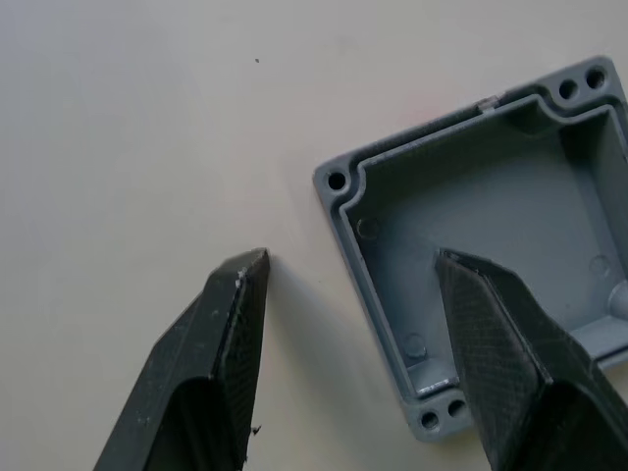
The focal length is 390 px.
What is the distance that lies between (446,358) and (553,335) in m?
0.040

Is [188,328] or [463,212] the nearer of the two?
[188,328]

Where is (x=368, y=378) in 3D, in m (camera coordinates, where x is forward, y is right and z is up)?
(0.104, 0.015, -0.039)

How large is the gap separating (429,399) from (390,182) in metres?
0.054

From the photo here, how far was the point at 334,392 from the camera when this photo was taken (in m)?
0.104

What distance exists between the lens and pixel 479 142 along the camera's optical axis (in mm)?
100

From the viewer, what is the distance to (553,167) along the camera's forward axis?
10.2 centimetres

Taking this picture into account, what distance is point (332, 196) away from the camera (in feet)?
0.298

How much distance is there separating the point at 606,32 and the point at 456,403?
0.105 metres

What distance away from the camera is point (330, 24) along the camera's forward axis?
0.104 meters

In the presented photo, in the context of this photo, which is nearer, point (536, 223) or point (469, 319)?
point (469, 319)

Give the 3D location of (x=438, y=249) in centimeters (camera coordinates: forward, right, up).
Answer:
(9.9, 3.2, -0.4)

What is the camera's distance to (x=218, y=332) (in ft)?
0.208

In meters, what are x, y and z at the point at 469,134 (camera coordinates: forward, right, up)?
(0.098, 0.040, 0.026)

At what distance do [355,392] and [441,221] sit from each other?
0.051 meters

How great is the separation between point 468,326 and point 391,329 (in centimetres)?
2.7

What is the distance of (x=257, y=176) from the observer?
0.104 meters

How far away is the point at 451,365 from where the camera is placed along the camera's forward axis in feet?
0.311

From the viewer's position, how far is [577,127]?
9.8 centimetres

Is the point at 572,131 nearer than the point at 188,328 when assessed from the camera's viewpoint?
No

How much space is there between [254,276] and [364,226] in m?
0.035
